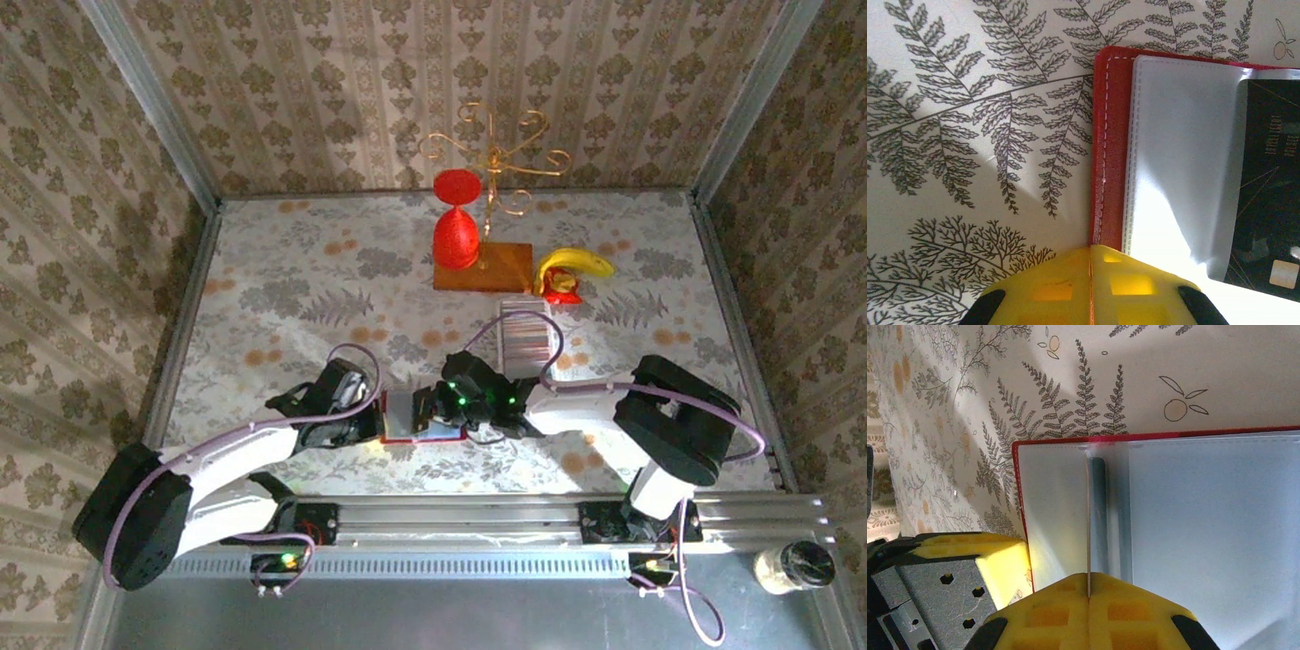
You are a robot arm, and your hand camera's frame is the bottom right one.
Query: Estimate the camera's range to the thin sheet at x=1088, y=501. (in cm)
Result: 12.2 centimeters
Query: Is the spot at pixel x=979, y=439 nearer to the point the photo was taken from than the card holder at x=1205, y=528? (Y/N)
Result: N
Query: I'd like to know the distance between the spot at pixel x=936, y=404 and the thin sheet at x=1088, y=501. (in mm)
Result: 211 millimeters
